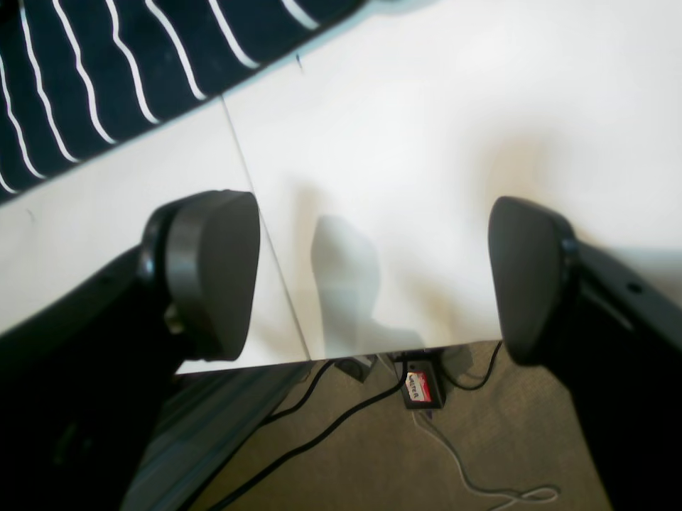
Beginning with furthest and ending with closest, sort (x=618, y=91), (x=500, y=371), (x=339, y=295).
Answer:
(x=500, y=371) → (x=339, y=295) → (x=618, y=91)

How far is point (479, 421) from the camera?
3.205 ft

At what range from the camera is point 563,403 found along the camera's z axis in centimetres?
88.3

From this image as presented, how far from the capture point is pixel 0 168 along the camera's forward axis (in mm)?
220

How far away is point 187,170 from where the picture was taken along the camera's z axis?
17.6 centimetres

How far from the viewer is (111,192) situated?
0.648 ft

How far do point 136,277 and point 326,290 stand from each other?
96 mm

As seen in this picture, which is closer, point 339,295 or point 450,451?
point 339,295

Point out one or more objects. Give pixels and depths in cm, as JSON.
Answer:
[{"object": "t-shirt", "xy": [41, 93], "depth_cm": 19.3}]

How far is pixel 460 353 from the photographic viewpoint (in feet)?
3.13

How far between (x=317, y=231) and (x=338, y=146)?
0.113 feet

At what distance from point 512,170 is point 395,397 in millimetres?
1026

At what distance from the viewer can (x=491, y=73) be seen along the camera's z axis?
0.12 metres

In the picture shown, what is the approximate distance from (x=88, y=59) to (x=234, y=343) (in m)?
0.16

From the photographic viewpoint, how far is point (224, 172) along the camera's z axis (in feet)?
0.55

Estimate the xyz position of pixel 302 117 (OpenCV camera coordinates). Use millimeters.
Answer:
(-14, -52, 148)

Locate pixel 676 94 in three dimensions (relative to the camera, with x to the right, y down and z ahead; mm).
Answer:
(96, -46, 103)

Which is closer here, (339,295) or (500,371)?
(339,295)
